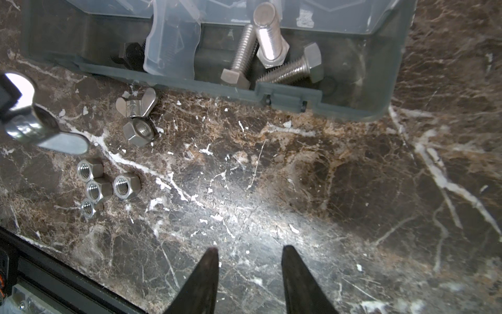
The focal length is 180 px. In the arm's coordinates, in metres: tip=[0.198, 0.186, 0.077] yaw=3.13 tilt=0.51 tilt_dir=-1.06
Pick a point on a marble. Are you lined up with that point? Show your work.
Marble: at (380, 196)
Where the gripper would land: (269, 213)
Offset right in the image ≈ 0.088 m
Offset up in the image ≈ 0.019 m
Image right, in the arm's axes = (cos(yaw), sin(yaw)) = (cos(3.13), sin(3.13)) = (-1.000, 0.012)
Image up, in the arm's axes = (-sin(yaw), cos(yaw)) = (-0.012, -1.000)
Move = offset right × image right + offset up × image up = 0.088 × (-1.000, 0.012) + 0.019 × (-0.012, -1.000) = (-0.088, -0.018) m
Target = tip + move = (0.198, 0.186) + (-0.088, -0.018) = (0.110, 0.168) m
Distance to move = √((-0.088)² + (-0.018)²) = 0.090 m
Lined up (within 0.02 m)? 0.090 ≥ 0.02, so no
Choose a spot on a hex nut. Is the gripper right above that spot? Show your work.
Hex nut: at (89, 167)
Where the gripper would land: (269, 213)
Offset right in the image ≈ -0.198 m
Offset up in the image ≈ 0.036 m
Image right, in the arm's axes = (cos(yaw), sin(yaw)) = (cos(3.13), sin(3.13)) = (-1.000, 0.012)
Image up, in the arm's axes = (-sin(yaw), cos(yaw)) = (-0.012, -1.000)
Move = offset right × image right + offset up × image up = -0.198 × (-1.000, 0.012) + 0.036 × (-0.012, -1.000) = (0.198, -0.038) m
Target = tip + move = (0.198, 0.186) + (0.198, -0.038) = (0.396, 0.148) m
Distance to move = √(0.198² + (-0.038)²) = 0.202 m
Lined up (within 0.02 m)? 0.202 ≥ 0.02, so no
